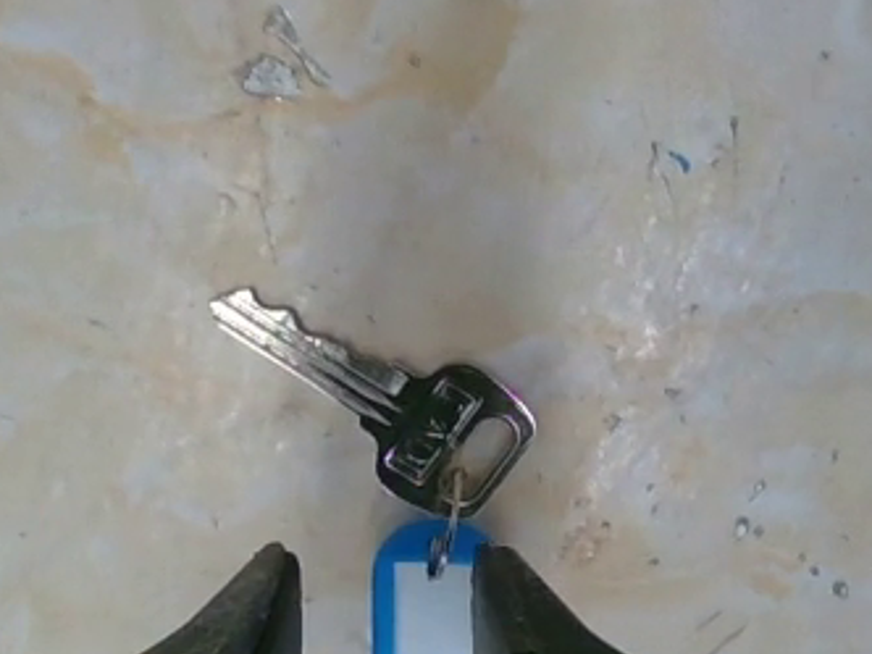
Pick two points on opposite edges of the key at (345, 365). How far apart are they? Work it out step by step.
True size ≈ 5.1 cm
Endpoints: (242, 290), (504, 480)
Size in the image = √((504 - 242)² + (480 - 290)²) = 324 px
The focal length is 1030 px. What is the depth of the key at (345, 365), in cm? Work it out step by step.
Distance from the camera = focal length · true size / size in the image = 1030 · 5.1 / 324 = 16.2 cm
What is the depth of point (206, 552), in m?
0.173
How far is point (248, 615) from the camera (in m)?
0.110
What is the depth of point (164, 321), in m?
0.158
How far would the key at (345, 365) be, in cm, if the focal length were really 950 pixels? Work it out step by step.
Distance from the camera = focal length · true size / size in the image = 950 · 5.1 / 324 = 15.0 cm
